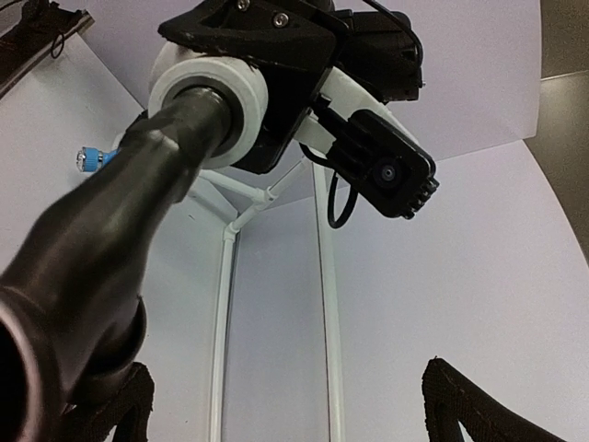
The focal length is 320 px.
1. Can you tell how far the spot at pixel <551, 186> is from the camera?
roughly 64.5 cm
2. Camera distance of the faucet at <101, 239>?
roughly 4.3 cm
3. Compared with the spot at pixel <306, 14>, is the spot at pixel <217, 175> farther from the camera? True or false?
true
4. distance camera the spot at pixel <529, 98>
roughly 63.3 cm
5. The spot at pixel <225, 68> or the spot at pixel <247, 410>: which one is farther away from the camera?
the spot at pixel <247, 410>
